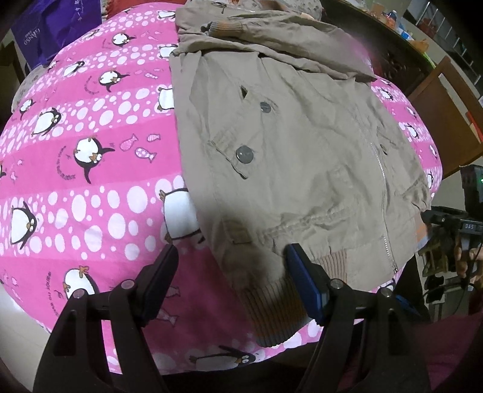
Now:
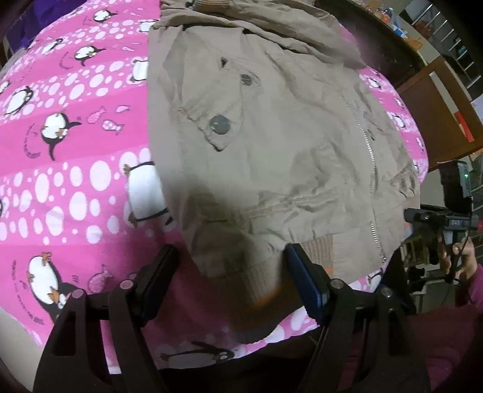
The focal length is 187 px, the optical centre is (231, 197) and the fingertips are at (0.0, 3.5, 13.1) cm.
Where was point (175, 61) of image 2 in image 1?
[199, 92]
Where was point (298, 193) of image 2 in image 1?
[315, 214]
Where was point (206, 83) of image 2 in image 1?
[230, 115]
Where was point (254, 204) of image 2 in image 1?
[276, 225]
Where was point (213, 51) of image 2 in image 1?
[233, 80]
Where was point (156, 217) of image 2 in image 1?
[189, 236]
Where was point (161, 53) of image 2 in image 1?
[185, 85]
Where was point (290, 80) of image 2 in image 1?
[305, 106]
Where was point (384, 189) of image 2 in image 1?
[396, 203]
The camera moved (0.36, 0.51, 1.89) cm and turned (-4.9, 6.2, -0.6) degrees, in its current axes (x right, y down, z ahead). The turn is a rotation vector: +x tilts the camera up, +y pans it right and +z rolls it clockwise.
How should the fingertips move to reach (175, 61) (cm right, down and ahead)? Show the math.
In image 1: (199, 92)
Lens distortion: too large to triangulate
Depth ≈ 13.6 cm
Right of the camera ≈ -5.3 cm
Down from the camera ≈ -12.9 cm
Offset = (right, down, depth) − fingertips = (-5.3, -12.9, 13.6) − (0.0, 3.5, 13.1) = (-5.3, -16.4, 0.5) cm
Between the fingers? no
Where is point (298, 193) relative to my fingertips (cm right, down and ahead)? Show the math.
In image 1: (315, 214)
Lens distortion: small
Corrected for the turn = (315, 214) rotated by (4.9, -6.2, 0.6) degrees = (291, 198)
Parallax in x = 291 − 298 = -7 px, too small to triangulate
Depth ≈ 13.2 cm
Right of the camera ≈ 4.9 cm
Down from the camera ≈ -0.3 cm
Offset = (right, down, depth) − fingertips = (4.9, -0.3, 13.2) − (0.0, 3.5, 13.1) = (4.9, -3.8, 0.1) cm
Between the fingers? no
